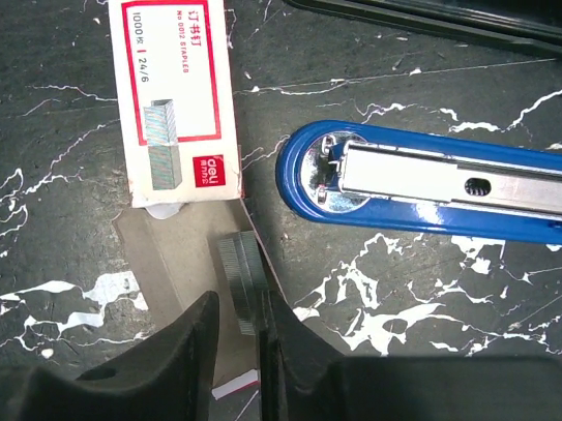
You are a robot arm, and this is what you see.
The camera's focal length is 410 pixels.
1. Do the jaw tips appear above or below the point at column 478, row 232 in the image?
Below
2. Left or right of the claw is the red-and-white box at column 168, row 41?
Left
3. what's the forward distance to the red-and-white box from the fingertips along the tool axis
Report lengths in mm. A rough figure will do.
Roughly 50 mm
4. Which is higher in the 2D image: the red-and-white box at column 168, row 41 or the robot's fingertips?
The red-and-white box at column 168, row 41
